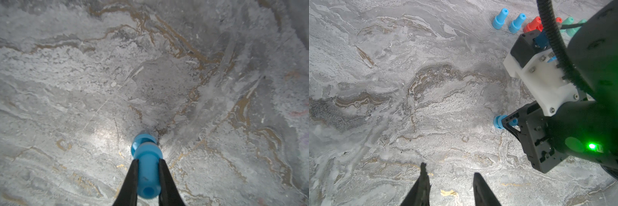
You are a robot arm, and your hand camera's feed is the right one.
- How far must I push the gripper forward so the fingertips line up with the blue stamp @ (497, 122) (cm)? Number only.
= 16.0
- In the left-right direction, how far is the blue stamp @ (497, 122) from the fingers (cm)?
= right: 9.5
